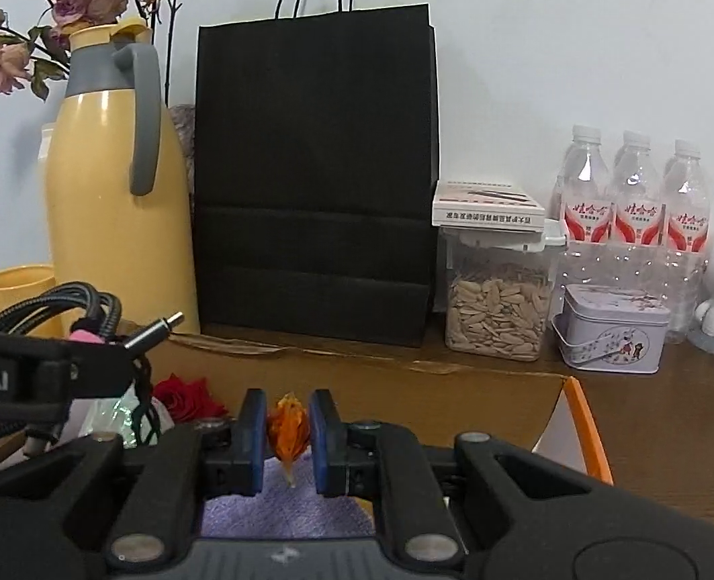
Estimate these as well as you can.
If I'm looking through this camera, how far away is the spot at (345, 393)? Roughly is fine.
About 313 millimetres

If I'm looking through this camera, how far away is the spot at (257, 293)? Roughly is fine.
About 523 millimetres

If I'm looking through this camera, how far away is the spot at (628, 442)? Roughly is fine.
About 327 millimetres

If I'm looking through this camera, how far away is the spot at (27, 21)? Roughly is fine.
About 610 millimetres

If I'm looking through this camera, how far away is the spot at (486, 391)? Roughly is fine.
About 291 millimetres

